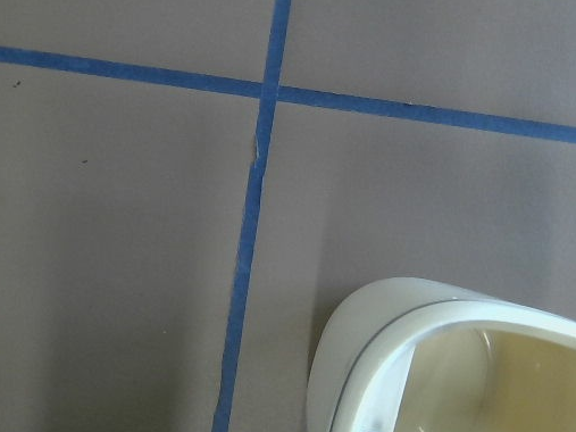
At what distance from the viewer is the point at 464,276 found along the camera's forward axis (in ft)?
1.123

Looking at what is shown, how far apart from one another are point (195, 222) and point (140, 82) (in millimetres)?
96

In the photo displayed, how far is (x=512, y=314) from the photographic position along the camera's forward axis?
204 millimetres

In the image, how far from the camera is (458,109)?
1.118ft

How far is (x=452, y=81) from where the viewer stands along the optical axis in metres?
0.340

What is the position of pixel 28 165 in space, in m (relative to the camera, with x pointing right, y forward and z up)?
(-0.166, 0.329, 0.032)

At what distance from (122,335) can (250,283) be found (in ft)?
0.293

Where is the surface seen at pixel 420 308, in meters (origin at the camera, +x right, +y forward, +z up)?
(0.052, 0.210, -0.037)

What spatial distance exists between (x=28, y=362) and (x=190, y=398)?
107 mm

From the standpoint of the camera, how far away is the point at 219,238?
0.335 m

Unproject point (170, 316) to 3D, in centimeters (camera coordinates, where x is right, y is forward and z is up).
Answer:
(-7.5, 33.4, -6.5)

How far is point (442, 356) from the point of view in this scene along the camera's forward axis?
338 millimetres

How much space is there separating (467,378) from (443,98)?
17.9 centimetres

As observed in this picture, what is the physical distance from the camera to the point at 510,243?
1.127 ft

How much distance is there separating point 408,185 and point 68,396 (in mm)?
257

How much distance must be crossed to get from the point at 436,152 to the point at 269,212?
113 mm

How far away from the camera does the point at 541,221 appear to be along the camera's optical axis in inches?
13.55

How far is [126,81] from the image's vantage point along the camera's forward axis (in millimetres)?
331
